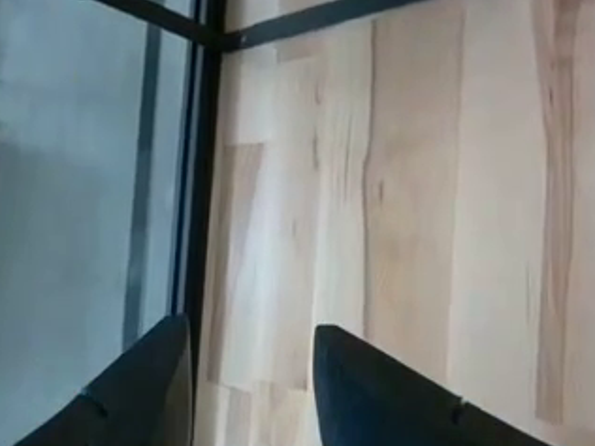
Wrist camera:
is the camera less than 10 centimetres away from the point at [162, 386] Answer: yes
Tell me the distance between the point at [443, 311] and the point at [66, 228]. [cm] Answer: ~189.7 centimetres
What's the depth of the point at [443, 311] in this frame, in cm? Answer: ~33.9 centimetres
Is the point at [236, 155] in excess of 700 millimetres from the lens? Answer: no
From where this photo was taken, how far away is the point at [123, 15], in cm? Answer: ~195.9 centimetres
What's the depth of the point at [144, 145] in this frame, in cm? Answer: ~182.0 centimetres
